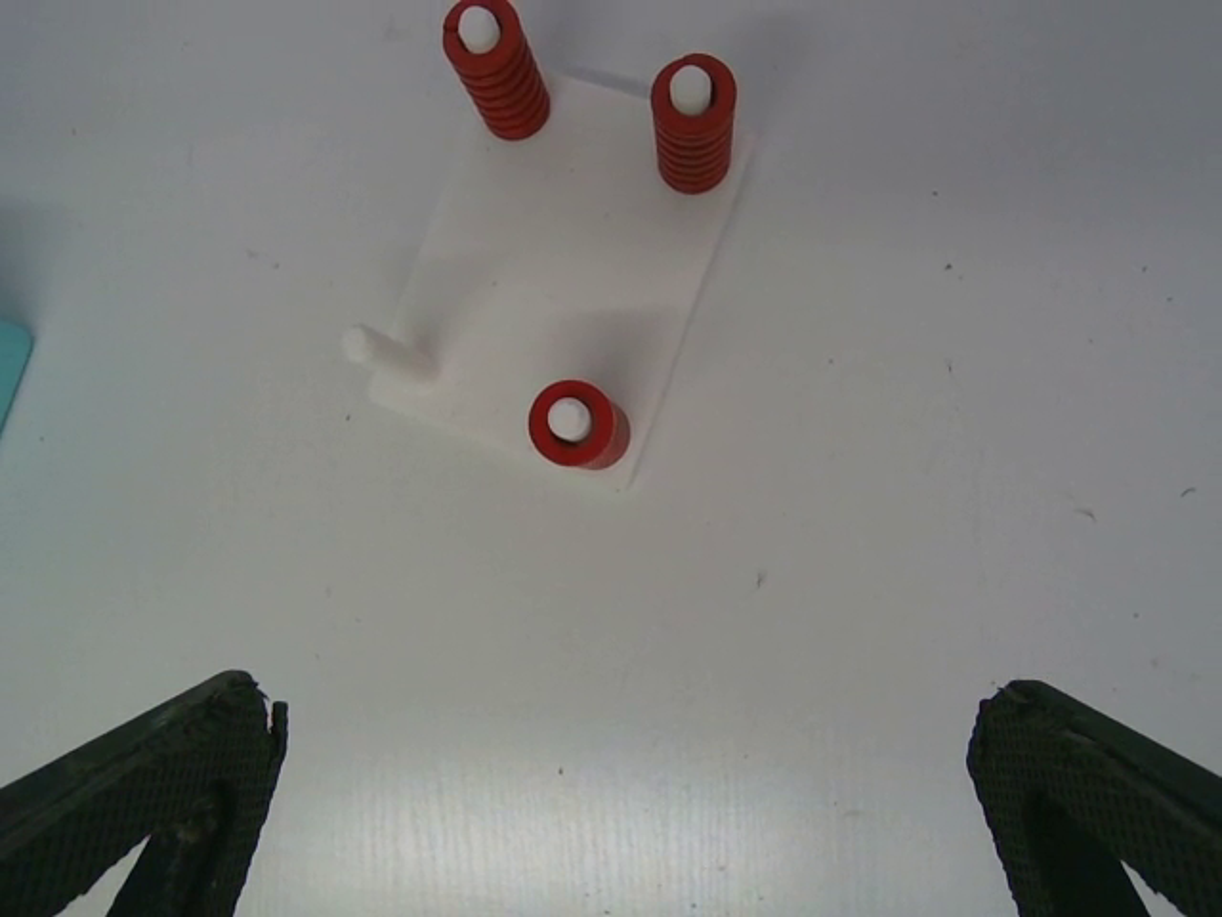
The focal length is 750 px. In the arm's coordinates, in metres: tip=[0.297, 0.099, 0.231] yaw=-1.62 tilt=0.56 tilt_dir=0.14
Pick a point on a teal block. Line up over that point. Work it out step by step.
Teal block: pixel (14, 339)
Spot straight below the gripper: (679, 587)
Offset right in the picture ≈ -0.310 m
Offset up in the picture ≈ 0.114 m
Picture right, in the arm's axes = (cos(yaw), sin(yaw)) = (cos(-1.62), sin(-1.62)) = (-0.049, -0.999)
Picture up, in the arm's axes = (-sin(yaw), cos(yaw)) = (0.999, -0.049)
Move = offset right × picture right + offset up × picture up = -0.310 × (-0.049, -0.999) + 0.114 × (0.999, -0.049) = (0.129, 0.304) m
New position = tip + move = (0.297, 0.099) + (0.129, 0.304) = (0.426, 0.403) m
Length of the move = √(0.129² + 0.304²) = 0.330 m
Lined up already (within 0.02 m)? 0.330 ≥ 0.02, so no
